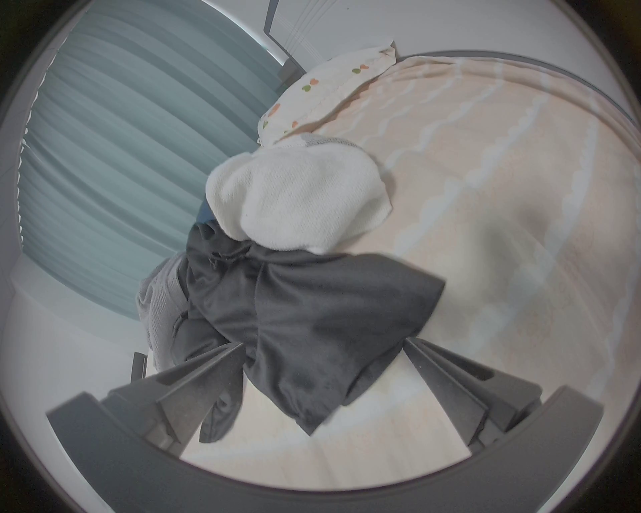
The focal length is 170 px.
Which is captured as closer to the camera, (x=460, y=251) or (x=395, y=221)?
(x=460, y=251)

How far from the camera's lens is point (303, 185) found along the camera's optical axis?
0.408ft

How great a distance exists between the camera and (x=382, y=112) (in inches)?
8.70

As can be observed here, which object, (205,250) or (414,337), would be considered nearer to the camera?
(414,337)

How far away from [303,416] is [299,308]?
3.16 inches

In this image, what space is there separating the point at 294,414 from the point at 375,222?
0.534 feet

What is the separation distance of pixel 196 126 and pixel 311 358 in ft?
4.721

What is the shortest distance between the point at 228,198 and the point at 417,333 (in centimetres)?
16.6

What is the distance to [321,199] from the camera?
0.125 meters

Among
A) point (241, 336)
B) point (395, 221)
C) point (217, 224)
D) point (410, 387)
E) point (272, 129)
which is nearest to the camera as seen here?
point (410, 387)

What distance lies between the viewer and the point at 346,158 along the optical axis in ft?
0.433

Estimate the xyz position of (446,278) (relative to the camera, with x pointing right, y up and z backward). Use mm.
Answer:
(78, -13, -92)

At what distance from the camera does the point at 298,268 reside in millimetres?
153

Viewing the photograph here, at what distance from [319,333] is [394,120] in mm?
277

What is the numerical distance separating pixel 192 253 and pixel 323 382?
199 mm

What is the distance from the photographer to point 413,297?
9.1cm

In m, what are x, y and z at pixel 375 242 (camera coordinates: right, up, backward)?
(0.045, 0.012, -0.139)

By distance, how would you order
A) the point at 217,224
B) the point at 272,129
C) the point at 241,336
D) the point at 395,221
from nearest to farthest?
1. the point at 395,221
2. the point at 241,336
3. the point at 217,224
4. the point at 272,129

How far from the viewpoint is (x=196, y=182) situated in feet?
3.493

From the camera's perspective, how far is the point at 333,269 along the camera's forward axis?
0.130 meters

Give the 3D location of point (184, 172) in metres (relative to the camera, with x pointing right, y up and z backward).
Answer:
(-0.992, 0.614, -0.981)

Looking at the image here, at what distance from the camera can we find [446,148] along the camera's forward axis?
12.6cm
